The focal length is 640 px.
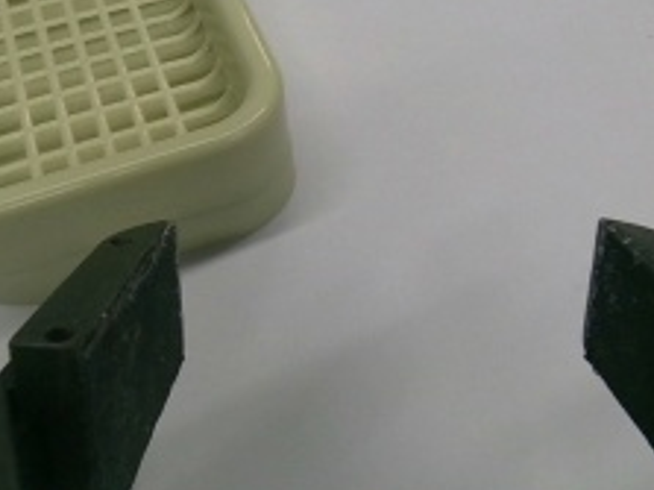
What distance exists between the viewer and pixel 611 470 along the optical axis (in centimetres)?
13.1

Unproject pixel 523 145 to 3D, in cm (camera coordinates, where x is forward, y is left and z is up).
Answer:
(17.5, -5.4, 2.7)

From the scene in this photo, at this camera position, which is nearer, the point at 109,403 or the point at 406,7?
the point at 109,403

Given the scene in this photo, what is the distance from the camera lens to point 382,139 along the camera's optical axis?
0.575 feet

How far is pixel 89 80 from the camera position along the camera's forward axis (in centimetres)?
16.2

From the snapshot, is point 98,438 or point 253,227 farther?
point 253,227

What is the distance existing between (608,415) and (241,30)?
11.9 centimetres

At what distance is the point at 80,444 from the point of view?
6.8cm

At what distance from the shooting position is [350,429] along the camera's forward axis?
134 millimetres

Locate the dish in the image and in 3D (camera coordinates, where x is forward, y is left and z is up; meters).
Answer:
(92, 95), at (0.159, 0.059, 0.038)

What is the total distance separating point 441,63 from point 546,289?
79 millimetres

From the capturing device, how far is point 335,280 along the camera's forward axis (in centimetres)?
15.3

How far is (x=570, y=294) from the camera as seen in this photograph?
15.1 centimetres

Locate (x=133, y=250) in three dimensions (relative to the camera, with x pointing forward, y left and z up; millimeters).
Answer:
(89, 27, -1)

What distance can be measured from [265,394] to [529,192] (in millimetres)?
86

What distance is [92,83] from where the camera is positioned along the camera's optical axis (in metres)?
0.162
